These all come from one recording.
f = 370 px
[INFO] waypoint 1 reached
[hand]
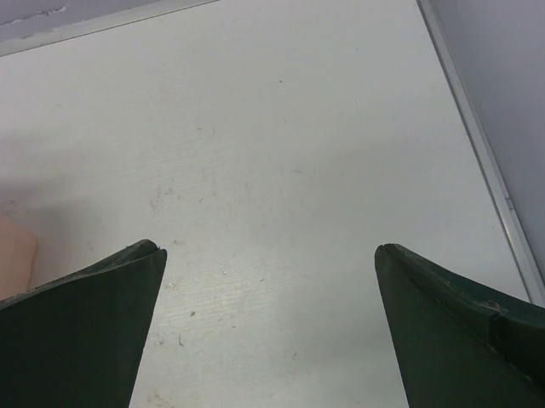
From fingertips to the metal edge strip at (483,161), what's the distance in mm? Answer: 317 mm
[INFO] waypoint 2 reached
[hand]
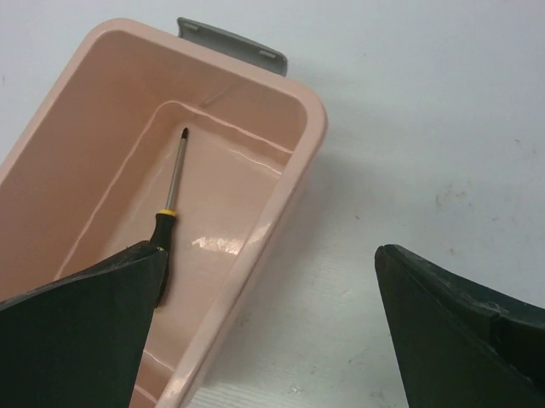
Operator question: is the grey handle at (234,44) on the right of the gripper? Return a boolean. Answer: false
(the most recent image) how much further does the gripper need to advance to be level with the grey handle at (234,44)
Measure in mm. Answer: 199 mm
